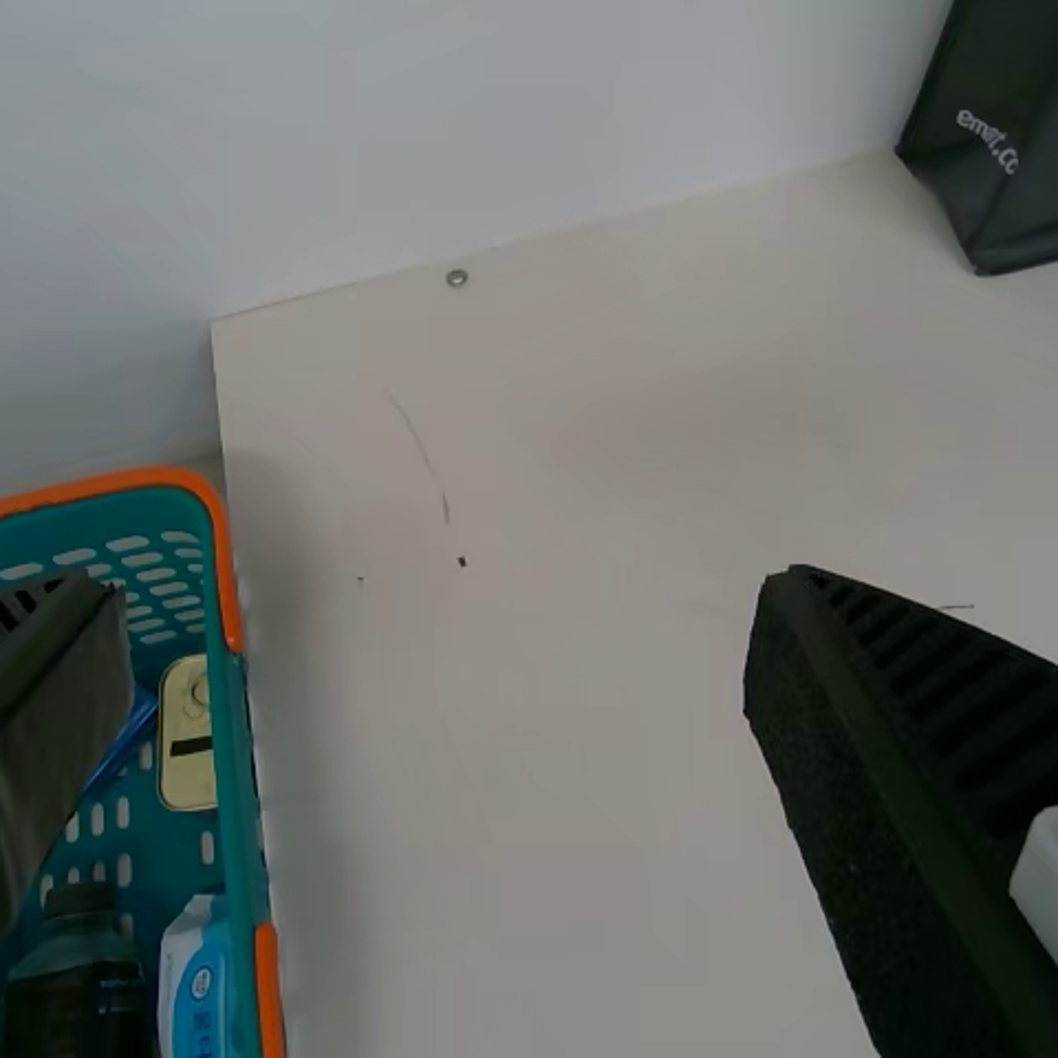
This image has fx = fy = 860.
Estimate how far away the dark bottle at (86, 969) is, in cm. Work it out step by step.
Physical size ≈ 7.0 cm
Edge pixels: (12, 969), (142, 969)
Size in the image = 142 - 12 = 130 px
Depth = focal length × physical size / size in the image = 860 × 7.0 / 130 = 46.3 cm
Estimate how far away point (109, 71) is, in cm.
42.4
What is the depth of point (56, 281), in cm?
51.9
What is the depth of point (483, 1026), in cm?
37.7
